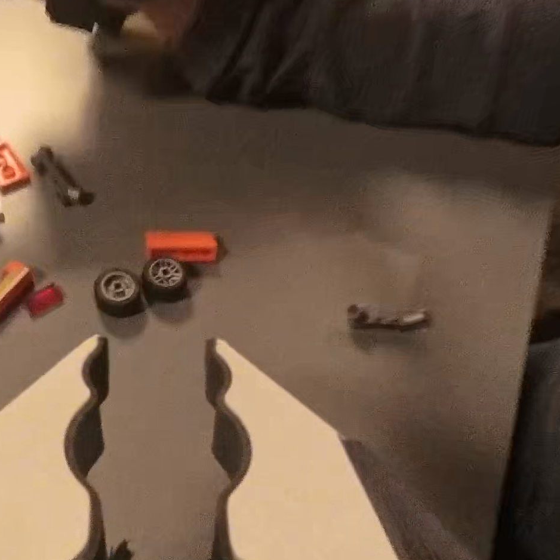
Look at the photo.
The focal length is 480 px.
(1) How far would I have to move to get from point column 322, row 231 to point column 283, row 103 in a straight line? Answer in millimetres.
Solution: 90 millimetres
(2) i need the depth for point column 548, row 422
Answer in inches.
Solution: 9 inches
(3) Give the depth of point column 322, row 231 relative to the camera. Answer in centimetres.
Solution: 27 centimetres
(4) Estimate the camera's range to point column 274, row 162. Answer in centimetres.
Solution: 29 centimetres
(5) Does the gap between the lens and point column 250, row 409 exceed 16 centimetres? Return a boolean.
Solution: false
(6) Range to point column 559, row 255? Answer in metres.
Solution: 1.42 metres
